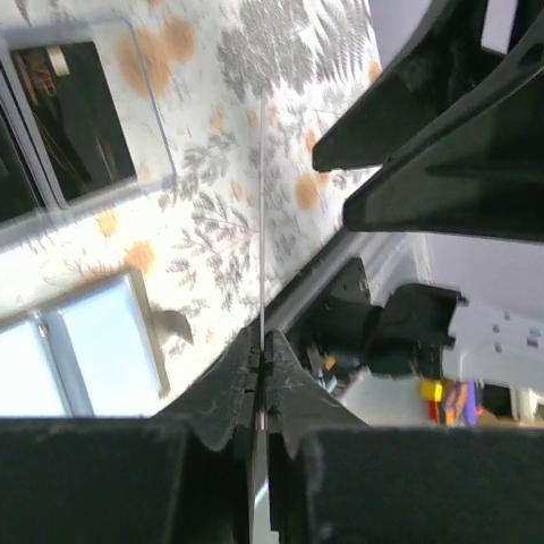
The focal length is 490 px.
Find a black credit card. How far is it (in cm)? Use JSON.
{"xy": [59, 73], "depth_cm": 27.7}
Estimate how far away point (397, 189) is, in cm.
17.7
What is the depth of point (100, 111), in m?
0.291
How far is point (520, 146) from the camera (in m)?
0.168
